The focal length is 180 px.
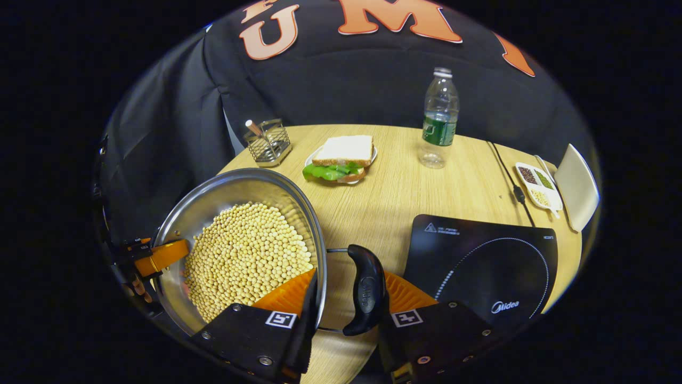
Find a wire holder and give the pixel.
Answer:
(267, 141)

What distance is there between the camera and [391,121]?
1.627 feet

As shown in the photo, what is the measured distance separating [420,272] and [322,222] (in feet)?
0.540

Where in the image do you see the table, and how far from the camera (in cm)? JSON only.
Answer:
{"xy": [405, 186], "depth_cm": 28.0}

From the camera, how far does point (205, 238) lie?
187mm

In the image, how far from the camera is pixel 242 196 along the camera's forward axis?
8.32 inches

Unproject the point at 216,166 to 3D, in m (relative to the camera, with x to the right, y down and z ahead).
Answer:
(-0.577, -0.153, 0.613)

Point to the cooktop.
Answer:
(485,266)

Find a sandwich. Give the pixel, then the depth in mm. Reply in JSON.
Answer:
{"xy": [341, 159], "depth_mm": 279}

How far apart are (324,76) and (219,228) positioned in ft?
1.815

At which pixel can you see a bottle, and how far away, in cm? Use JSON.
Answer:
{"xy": [438, 120], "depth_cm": 22.3}

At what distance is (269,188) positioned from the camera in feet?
0.618

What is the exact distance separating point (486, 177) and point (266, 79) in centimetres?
78.3

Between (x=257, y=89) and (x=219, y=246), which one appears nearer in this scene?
(x=219, y=246)

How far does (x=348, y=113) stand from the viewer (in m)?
0.526

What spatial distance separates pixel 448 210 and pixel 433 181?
0.075 metres

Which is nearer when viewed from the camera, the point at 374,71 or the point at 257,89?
the point at 374,71

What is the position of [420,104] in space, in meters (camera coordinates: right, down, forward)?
(0.232, -0.307, 0.402)

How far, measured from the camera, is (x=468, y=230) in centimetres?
14.9

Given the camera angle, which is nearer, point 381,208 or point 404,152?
point 381,208

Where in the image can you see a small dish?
(539, 186)

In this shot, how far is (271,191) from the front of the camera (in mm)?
193

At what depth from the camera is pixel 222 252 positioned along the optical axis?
0.177 metres
